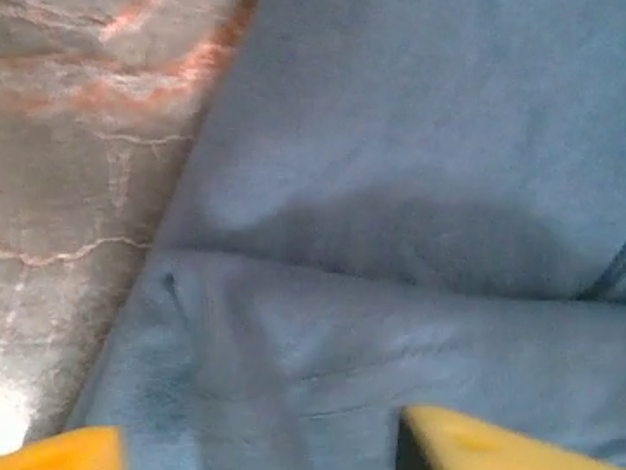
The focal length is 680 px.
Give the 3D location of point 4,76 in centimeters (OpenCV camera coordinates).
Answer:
(-4.9, -2.5, 10.2)

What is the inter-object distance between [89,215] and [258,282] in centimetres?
3.4

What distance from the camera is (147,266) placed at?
0.409 feet

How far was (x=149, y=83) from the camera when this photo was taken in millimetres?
112

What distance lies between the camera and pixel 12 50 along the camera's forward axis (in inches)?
3.98

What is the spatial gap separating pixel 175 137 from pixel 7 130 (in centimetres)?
2.8

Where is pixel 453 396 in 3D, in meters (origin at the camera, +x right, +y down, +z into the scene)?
(0.032, 0.037, 0.162)

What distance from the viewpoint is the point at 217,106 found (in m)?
0.118

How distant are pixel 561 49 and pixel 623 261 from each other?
62 mm

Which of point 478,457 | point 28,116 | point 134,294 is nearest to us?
point 478,457

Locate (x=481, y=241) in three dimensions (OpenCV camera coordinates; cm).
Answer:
(3.7, 0.1, 15.3)

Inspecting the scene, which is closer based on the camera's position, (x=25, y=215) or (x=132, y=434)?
(x=25, y=215)

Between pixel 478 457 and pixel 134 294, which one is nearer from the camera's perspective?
pixel 478 457

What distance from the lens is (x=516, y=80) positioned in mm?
142

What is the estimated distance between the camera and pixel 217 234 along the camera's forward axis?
0.126 meters

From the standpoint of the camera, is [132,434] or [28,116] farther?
[132,434]

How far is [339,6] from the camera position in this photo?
0.120 meters

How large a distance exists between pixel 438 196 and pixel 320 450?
6.1cm

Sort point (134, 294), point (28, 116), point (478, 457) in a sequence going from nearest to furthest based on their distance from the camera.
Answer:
point (478, 457) → point (28, 116) → point (134, 294)

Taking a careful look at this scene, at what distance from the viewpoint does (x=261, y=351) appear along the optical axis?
0.135 m

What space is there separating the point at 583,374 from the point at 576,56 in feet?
0.281

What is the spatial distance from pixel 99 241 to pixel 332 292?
0.047 metres

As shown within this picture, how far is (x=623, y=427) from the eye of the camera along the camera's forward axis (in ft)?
0.677
